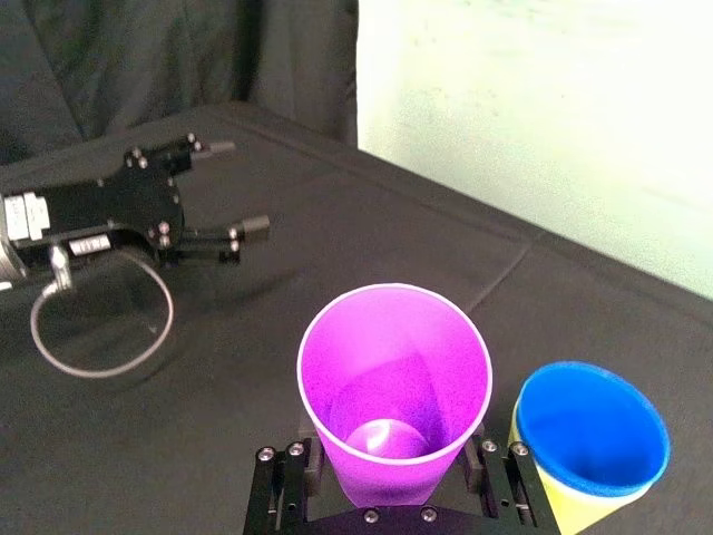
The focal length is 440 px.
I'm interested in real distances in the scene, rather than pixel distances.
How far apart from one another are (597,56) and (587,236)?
272 mm

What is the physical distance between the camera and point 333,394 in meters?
0.177

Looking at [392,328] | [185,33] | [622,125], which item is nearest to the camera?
[392,328]

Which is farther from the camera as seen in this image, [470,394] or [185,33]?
[185,33]

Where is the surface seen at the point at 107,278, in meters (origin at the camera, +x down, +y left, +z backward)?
(0.003, 0.241, -0.414)

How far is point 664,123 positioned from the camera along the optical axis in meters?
0.567

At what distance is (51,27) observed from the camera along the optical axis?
562 millimetres

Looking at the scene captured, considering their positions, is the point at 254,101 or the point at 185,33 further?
the point at 254,101

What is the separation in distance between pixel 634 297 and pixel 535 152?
1.299ft

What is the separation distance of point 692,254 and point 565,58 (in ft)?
1.087

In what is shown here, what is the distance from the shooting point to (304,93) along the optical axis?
2.713 feet

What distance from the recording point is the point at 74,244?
26.7 centimetres

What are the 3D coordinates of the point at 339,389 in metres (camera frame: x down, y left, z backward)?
(0.047, 0.009, -0.180)

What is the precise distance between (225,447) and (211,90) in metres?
0.641

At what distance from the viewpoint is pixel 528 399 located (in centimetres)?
22.2

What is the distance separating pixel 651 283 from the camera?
402mm

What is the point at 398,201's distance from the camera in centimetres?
51.4

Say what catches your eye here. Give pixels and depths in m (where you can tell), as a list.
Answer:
- purple cup [392, 385]: 0.186 m
- yellow-green cup [554, 507]
